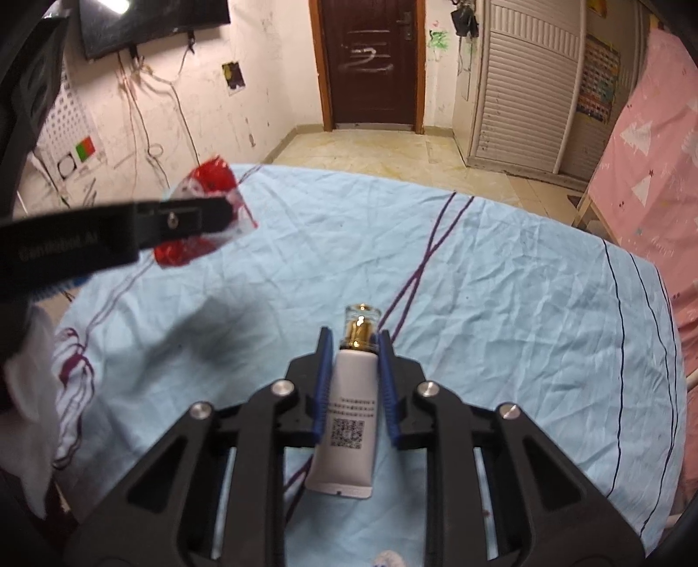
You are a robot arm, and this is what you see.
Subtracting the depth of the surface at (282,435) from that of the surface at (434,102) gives 6.0 feet.
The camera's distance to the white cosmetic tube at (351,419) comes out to 0.3 feet.
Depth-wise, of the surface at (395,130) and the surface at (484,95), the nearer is the surface at (484,95).
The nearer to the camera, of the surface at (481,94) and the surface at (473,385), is the surface at (473,385).
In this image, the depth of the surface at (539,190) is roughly 5.0 feet.
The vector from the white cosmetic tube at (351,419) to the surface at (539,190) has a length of 6.7 feet.
